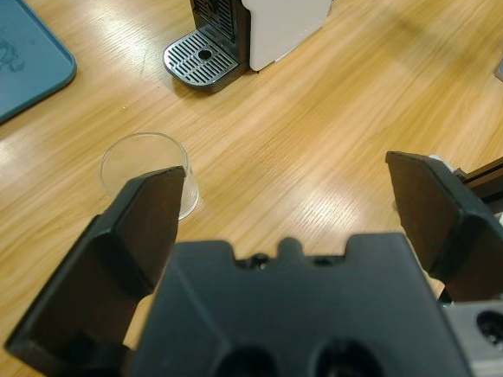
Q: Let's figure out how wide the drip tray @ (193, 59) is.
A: about 8.2 cm
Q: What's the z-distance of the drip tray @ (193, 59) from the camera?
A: about 34.6 cm
